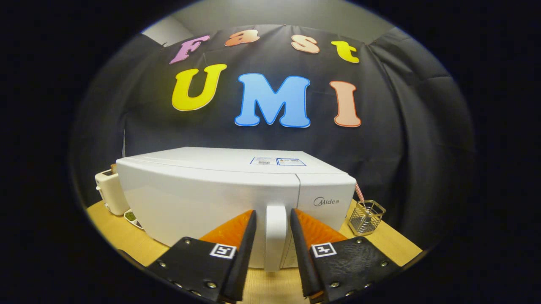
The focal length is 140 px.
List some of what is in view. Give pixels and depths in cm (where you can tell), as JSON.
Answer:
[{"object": "wooden table", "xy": [393, 242]}, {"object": "white toaster", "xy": [109, 191]}, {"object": "white boxy microwave", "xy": [220, 199], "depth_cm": 13.4}, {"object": "wire basket", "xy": [367, 217]}]

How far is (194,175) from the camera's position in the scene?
133 mm

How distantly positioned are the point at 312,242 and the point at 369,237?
35.6 cm

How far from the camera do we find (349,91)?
55.6 cm

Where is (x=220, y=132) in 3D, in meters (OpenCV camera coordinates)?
(-0.236, -0.126, 0.575)

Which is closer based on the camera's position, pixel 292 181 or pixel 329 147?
pixel 292 181

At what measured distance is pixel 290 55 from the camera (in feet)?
1.763

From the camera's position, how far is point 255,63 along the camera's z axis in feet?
1.770

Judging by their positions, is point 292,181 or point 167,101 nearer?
point 292,181

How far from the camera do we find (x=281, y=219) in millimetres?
120

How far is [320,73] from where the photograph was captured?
0.550m

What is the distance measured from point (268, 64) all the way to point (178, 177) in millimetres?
698

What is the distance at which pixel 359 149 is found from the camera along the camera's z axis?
568mm

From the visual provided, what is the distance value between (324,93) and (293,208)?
2.055 feet

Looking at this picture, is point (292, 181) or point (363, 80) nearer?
point (292, 181)

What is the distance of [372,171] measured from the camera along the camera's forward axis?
1.805ft

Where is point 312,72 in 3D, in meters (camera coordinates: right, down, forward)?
(0.193, -0.490, 0.550)

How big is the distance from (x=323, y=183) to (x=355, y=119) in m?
0.601
